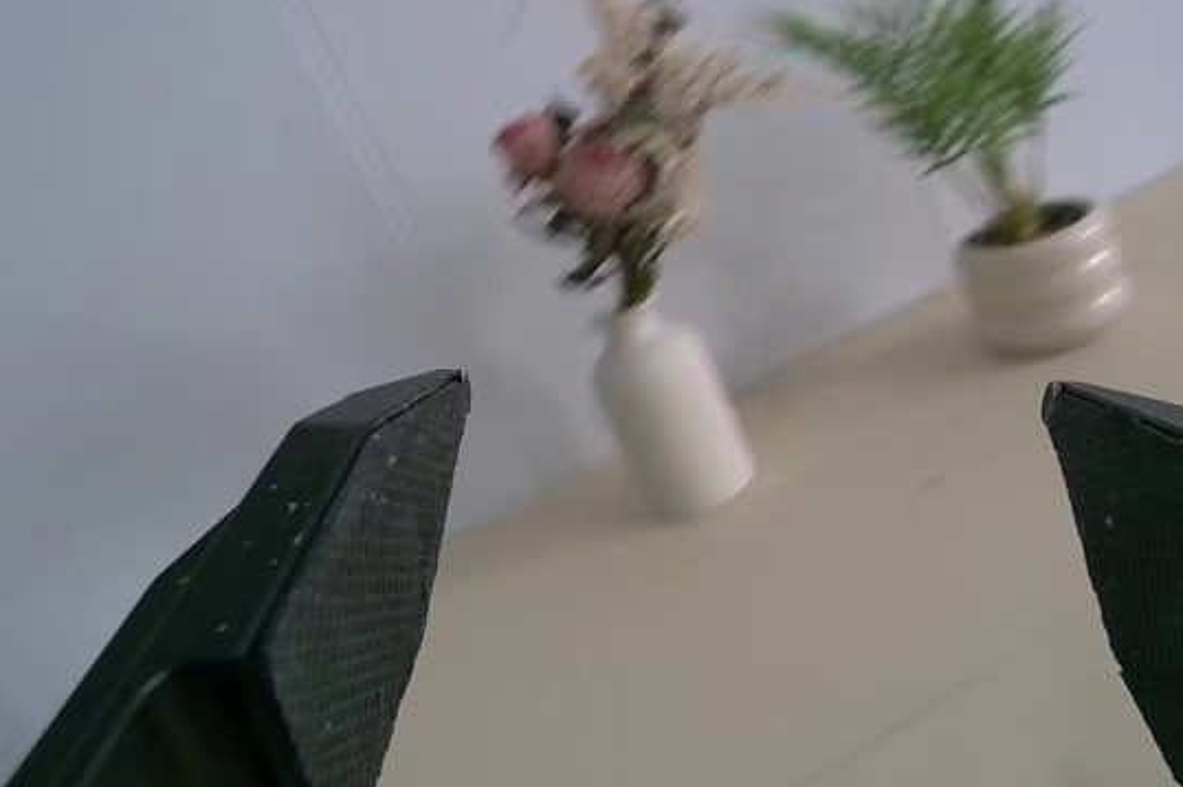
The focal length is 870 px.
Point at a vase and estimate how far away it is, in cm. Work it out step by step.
Pixel: (671, 416)
Edge pixels: (629, 310), (709, 510)
Apparent size = √((709 − 629)² + (510 − 310)²) = 215 px
True size ≈ 14.9 cm
Distance = focal length × true size / apparent size = 870 × 14.9 / 215 = 60.3 cm
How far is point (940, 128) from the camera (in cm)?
60.1
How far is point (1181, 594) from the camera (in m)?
0.077
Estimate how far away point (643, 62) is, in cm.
50.2
